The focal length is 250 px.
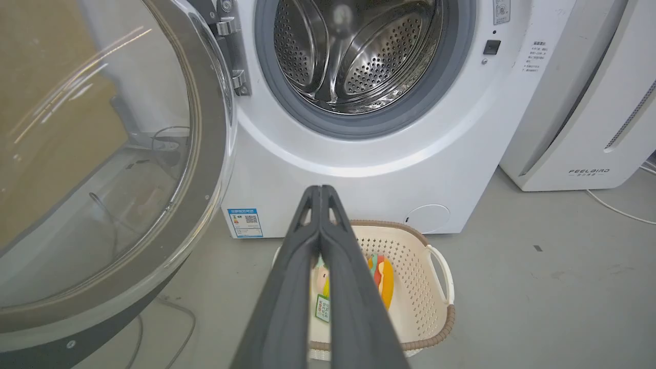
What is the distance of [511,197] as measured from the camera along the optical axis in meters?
0.801

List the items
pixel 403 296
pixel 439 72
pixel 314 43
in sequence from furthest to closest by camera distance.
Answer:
1. pixel 314 43
2. pixel 403 296
3. pixel 439 72

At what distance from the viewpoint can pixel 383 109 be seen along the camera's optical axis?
48.2 centimetres

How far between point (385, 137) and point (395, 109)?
0.054 meters

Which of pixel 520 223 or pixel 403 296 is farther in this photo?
pixel 520 223

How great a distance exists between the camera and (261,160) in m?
0.494

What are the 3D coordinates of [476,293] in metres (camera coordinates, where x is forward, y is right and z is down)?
(0.558, 0.349, 0.264)

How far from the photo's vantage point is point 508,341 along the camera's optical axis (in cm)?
47.7

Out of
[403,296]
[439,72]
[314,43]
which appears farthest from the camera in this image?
[314,43]

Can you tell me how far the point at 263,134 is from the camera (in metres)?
0.477

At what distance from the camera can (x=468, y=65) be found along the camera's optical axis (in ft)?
1.328

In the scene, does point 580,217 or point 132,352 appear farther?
point 580,217

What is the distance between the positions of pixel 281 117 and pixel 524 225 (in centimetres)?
75.4

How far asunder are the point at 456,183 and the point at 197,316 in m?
0.630

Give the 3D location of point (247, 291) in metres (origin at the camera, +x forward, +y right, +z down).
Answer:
(0.573, -0.176, 0.260)

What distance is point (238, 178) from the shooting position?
0.522 meters

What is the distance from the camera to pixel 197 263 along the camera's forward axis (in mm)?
633

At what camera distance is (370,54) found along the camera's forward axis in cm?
71.4

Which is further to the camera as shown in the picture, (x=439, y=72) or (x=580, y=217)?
(x=580, y=217)

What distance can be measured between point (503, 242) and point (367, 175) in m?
0.461

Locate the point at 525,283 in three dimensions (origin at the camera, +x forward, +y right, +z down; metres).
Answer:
(0.573, 0.479, 0.249)

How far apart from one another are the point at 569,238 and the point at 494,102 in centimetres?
55.1

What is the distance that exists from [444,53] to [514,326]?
1.841 feet
